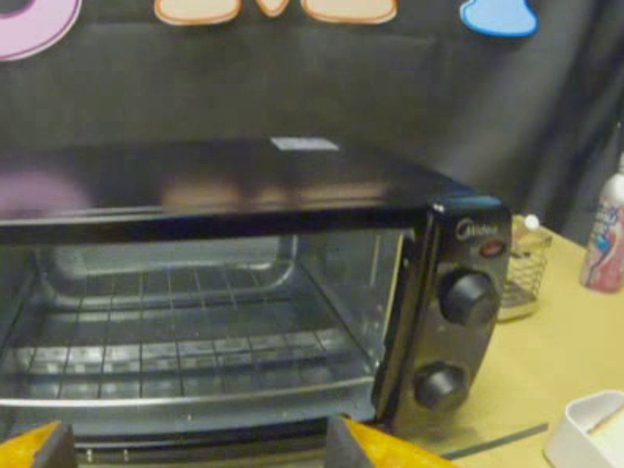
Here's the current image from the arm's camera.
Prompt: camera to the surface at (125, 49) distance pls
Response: 61.0 cm.

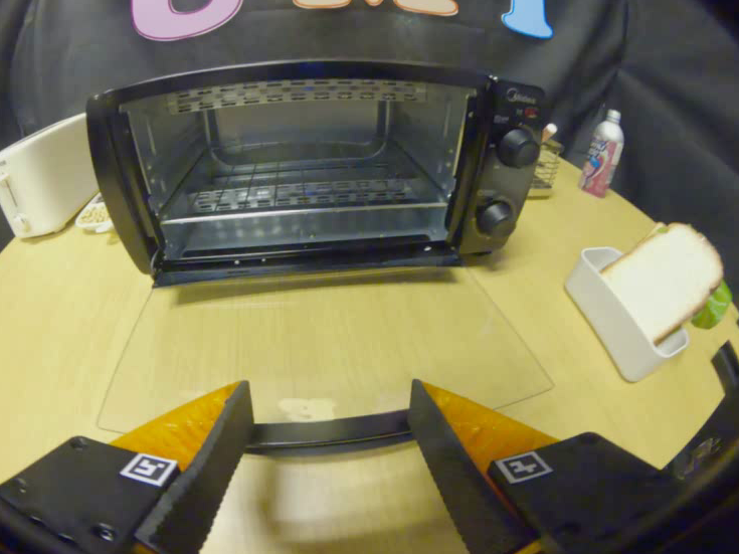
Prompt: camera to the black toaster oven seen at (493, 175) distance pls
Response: 24.5 cm.

